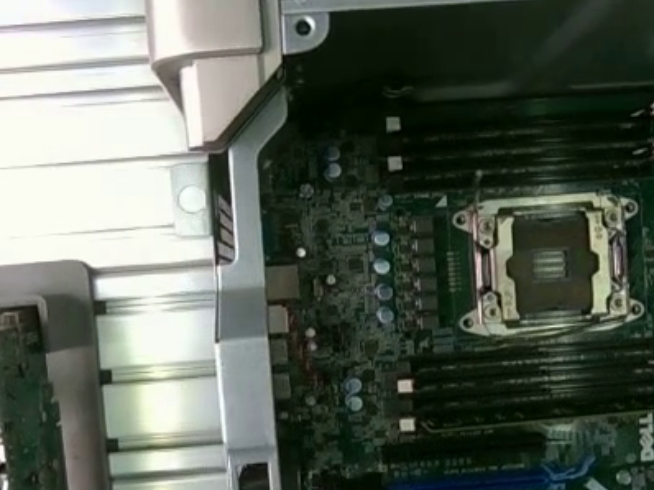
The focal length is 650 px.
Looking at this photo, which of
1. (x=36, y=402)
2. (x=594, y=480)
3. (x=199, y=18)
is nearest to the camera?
(x=199, y=18)

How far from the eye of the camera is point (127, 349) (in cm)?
36.3

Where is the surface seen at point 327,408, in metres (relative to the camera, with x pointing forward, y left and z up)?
(0.347, 0.000, -0.089)

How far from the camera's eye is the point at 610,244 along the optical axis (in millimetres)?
356

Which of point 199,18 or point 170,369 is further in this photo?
point 170,369

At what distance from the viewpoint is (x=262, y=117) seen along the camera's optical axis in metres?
0.221

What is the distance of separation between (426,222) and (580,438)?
0.147 metres

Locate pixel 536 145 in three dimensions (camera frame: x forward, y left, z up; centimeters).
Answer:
(35.9, -11.3, 5.3)

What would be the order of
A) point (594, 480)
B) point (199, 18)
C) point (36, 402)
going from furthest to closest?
point (594, 480) > point (36, 402) > point (199, 18)

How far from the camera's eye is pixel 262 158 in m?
0.229

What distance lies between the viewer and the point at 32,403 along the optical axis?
1.002 ft

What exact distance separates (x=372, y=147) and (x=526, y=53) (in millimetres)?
92

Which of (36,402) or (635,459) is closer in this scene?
(36,402)

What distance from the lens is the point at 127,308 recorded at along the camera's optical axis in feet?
1.195

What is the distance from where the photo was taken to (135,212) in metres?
0.367

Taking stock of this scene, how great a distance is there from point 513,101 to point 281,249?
0.485ft

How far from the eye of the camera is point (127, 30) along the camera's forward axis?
37.2 centimetres

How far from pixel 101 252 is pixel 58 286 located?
0.100 feet

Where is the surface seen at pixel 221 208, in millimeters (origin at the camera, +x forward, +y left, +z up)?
(218, 36, 12)

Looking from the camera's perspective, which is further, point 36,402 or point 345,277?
point 345,277

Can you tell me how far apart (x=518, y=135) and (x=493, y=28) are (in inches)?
4.68

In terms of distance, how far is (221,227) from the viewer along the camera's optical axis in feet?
0.714

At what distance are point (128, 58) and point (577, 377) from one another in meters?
0.306
